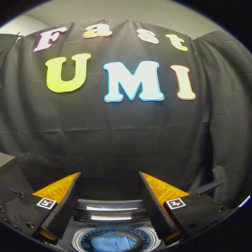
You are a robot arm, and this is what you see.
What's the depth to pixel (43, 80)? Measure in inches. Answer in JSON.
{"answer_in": 21.8}
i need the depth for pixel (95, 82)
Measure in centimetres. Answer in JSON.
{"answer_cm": 61.7}
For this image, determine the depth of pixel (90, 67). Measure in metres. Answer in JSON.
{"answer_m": 0.603}
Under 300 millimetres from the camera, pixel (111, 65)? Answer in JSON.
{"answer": false}
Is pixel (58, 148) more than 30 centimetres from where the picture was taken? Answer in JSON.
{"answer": true}
